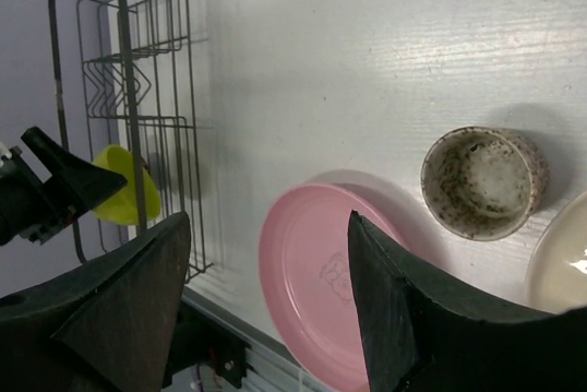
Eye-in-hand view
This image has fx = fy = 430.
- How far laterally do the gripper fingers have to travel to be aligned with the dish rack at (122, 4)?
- Something like 6.4 inches left.
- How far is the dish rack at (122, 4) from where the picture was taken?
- It's about 17.2 inches away.
